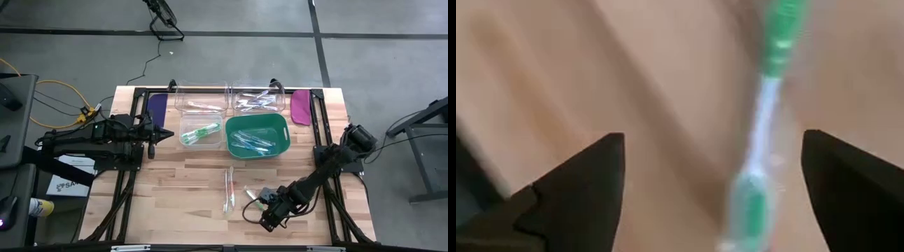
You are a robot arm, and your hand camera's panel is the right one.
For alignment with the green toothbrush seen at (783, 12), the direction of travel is right.
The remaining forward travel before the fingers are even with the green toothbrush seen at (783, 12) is 40 millimetres.
